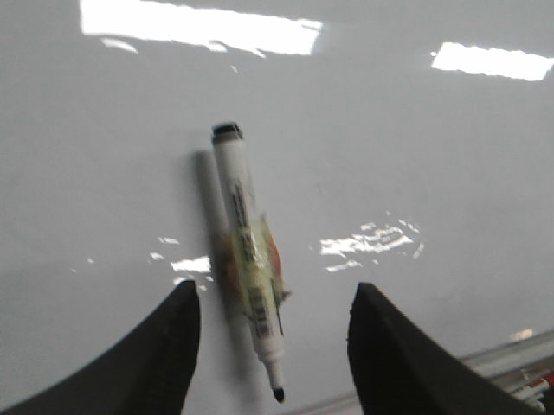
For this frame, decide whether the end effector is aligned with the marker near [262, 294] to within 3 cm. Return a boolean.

False

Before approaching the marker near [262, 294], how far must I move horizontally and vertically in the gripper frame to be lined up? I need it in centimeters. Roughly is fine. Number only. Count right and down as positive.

-1, 4

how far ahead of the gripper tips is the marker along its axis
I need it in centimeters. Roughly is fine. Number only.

7

